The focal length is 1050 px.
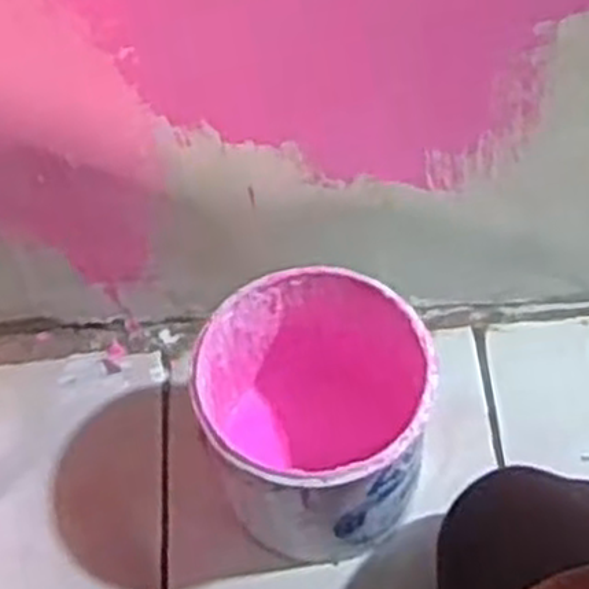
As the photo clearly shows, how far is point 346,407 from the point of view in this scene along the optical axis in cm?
83.3

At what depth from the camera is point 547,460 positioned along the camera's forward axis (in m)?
0.910

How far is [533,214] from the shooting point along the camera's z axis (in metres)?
0.879

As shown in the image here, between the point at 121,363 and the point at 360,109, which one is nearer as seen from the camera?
the point at 360,109

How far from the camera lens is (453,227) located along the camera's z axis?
2.890 ft

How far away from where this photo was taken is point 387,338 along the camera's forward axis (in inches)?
31.58

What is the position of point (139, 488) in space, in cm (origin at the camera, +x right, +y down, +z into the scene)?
(-13.5, 16.9, 91.3)

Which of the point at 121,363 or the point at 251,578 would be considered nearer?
the point at 251,578

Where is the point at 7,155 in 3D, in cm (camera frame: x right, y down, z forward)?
(-21.4, -10.3, 78.8)

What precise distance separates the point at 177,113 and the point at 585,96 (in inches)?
11.59

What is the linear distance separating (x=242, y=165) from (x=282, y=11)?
0.496ft

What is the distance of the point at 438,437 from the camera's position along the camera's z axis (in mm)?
913

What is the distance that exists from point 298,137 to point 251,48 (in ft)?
0.303

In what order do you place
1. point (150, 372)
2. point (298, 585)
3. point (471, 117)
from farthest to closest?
point (150, 372)
point (298, 585)
point (471, 117)

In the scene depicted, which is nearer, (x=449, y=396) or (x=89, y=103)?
(x=89, y=103)

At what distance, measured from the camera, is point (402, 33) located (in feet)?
2.307

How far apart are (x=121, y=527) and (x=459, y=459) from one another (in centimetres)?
29.6

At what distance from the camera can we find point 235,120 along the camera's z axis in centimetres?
76.6

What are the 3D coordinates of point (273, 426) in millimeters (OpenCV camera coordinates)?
(-17, 111, 879)

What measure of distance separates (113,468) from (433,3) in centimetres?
48.5

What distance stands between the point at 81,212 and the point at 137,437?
212 millimetres

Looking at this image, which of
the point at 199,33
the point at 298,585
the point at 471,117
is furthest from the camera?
the point at 298,585

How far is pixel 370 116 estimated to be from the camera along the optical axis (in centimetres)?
76.5
